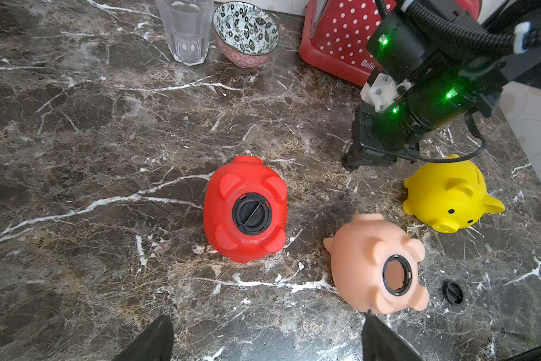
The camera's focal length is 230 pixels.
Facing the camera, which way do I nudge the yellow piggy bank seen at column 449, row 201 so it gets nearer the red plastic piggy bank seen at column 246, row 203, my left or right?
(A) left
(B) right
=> (B) right
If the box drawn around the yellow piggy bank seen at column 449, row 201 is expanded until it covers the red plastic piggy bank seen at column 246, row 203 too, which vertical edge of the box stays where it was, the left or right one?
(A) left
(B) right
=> (B) right
